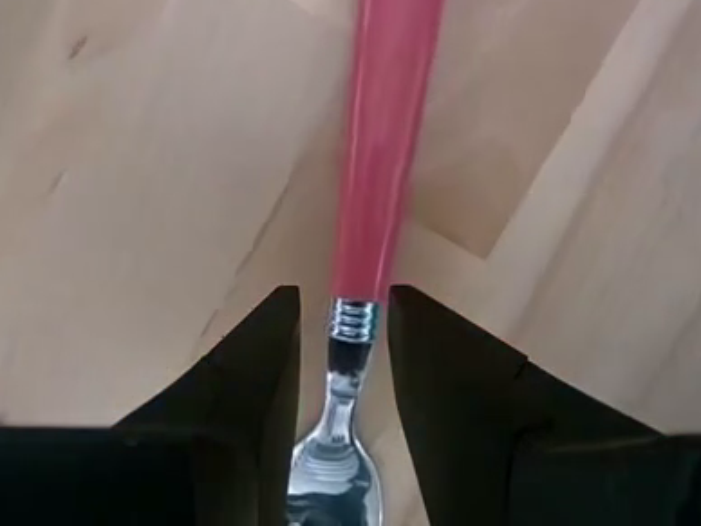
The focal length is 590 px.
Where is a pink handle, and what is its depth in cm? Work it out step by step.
Location: (380, 46)
Endpoints: (352, 79), (426, 91)
Span in pixels = √((426 − 352)² + (91 − 79)²) = 75 px
Real span ≈ 1.6 cm
Depth = focal length × real span ÷ span in pixels = 590 × 1.6 ÷ 75 = 12.6 cm
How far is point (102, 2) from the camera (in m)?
0.134
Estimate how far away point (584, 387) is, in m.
0.132
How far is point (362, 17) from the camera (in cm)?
12.6
